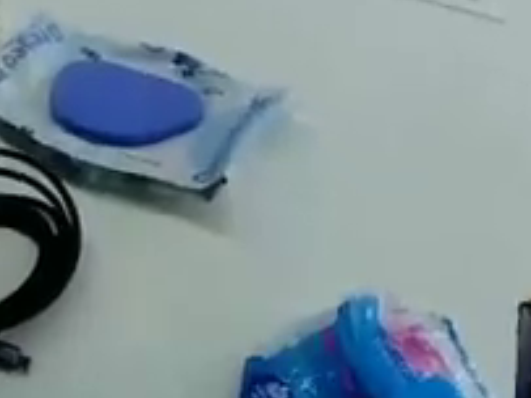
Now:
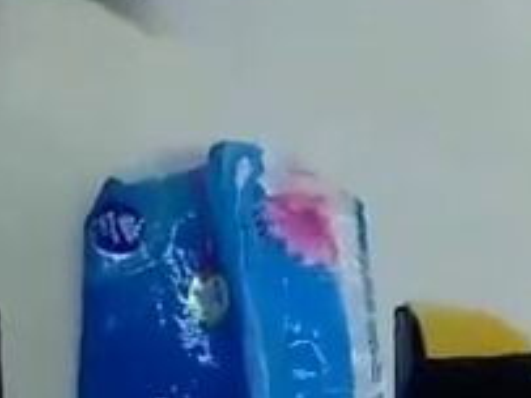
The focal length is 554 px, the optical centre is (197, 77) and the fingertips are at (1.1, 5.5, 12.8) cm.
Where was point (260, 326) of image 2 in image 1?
out of view
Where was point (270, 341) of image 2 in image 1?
out of view
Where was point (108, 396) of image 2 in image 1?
out of view
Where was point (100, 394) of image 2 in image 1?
out of view
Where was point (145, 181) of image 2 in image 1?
[281, 351]
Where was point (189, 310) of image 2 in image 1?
out of view
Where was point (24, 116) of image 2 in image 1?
[147, 327]
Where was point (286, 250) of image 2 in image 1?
[410, 370]
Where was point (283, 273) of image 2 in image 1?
[414, 387]
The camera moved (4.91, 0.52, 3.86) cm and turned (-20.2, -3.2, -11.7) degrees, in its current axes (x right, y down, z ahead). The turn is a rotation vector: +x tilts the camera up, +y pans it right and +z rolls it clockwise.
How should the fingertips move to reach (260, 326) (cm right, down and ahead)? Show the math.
Same point in image 1: out of view, so can't triangulate
Depth by eye ≈ 15.2 cm
Right of the camera ≈ 1.9 cm
Down from the camera ≈ 7.4 cm
From the fingertips = (right, down, depth) - fingertips = (1.9, 7.4, 15.2) - (1.1, 5.5, 12.8) = (0.8, 1.9, 2.4) cm
Between the fingers? no
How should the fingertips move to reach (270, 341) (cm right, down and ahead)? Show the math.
Same point in image 1: out of view, so can't triangulate
Depth by eye ≈ 15.1 cm
Right of the camera ≈ 2.2 cm
Down from the camera ≈ 7.9 cm
From the fingertips = (right, down, depth) - fingertips = (2.2, 7.9, 15.1) - (1.1, 5.5, 12.8) = (1.1, 2.4, 2.3) cm
Between the fingers? no
